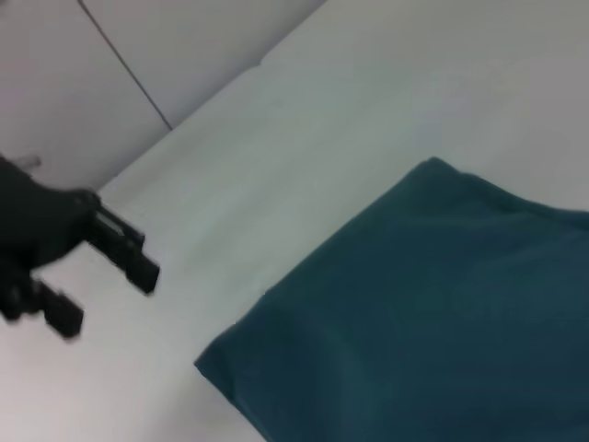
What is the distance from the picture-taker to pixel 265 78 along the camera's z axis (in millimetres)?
775

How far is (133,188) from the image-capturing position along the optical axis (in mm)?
729

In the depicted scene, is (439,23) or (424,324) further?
(439,23)

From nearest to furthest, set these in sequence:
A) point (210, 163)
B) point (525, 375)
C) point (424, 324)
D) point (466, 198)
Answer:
point (525, 375)
point (424, 324)
point (466, 198)
point (210, 163)

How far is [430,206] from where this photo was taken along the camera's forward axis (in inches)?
17.32

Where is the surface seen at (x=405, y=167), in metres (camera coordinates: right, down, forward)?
(0.093, -0.049, 0.490)

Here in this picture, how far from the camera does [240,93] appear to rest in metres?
0.782

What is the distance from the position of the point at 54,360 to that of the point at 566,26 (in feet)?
1.892

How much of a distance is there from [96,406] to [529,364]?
0.336 meters

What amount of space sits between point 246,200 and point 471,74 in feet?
0.838

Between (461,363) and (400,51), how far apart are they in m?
0.423

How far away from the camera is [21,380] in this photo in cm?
53.6

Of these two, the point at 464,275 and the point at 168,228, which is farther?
the point at 168,228

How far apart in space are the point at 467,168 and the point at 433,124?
82 millimetres

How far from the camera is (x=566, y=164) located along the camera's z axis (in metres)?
0.406

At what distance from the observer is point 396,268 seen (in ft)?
1.347

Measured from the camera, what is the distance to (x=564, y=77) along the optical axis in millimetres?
477

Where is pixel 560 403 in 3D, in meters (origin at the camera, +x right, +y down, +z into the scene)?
(0.135, 0.093, 0.291)

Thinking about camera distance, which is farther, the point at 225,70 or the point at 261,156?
the point at 225,70

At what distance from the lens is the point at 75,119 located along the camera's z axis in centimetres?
75.1

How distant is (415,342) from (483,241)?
8.9 centimetres

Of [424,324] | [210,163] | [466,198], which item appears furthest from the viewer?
[210,163]

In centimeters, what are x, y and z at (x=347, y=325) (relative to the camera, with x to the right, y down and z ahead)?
(3.3, 7.2, 39.4)
